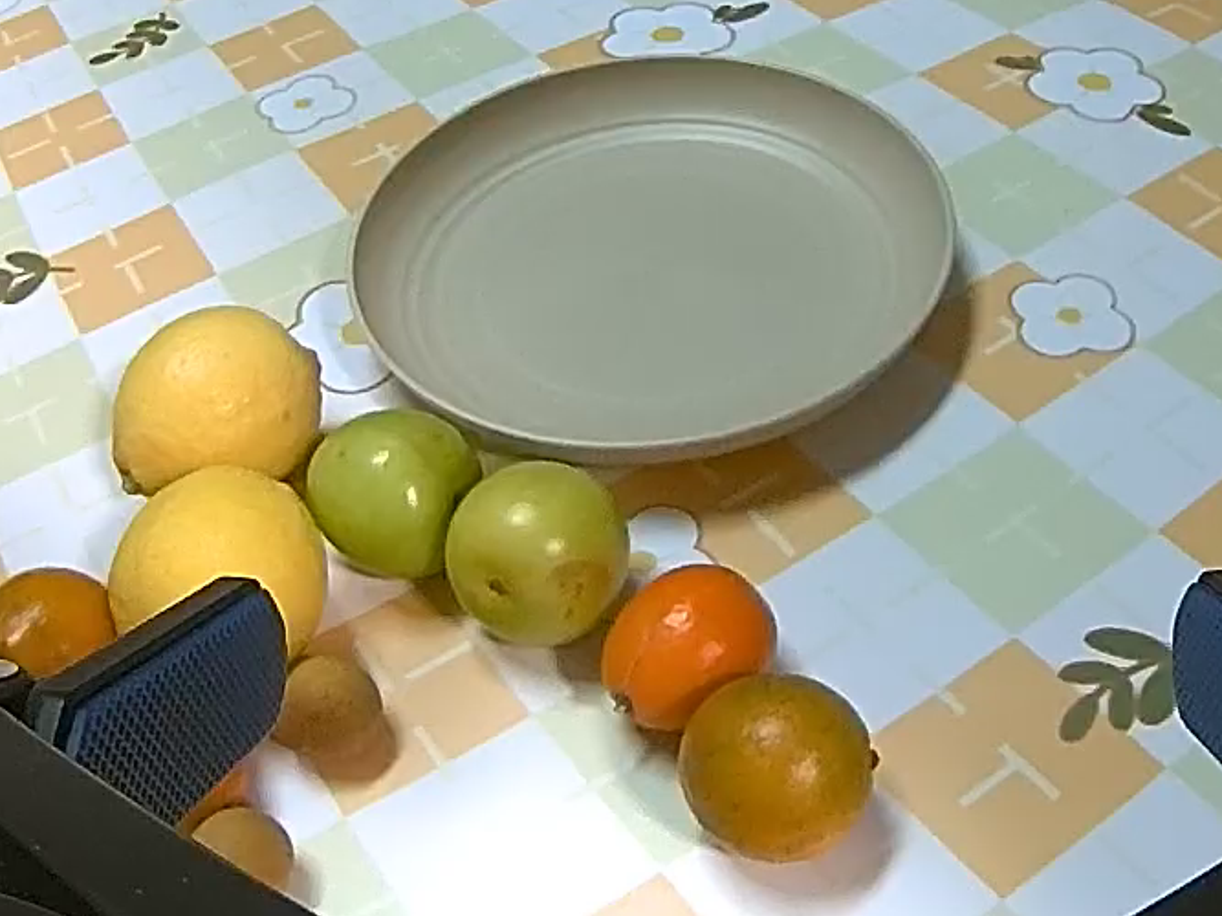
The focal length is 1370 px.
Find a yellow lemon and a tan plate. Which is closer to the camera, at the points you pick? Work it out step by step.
Yellow lemon: pixel (217, 387), depth ≈ 36.1 cm
Tan plate: pixel (623, 253), depth ≈ 46.4 cm
Depths: 36.1 < 46.4
Closer: yellow lemon
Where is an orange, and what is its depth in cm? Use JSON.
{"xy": [775, 759], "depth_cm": 28.6}
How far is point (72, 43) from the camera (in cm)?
60.7
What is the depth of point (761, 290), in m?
0.448
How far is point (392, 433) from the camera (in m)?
0.356
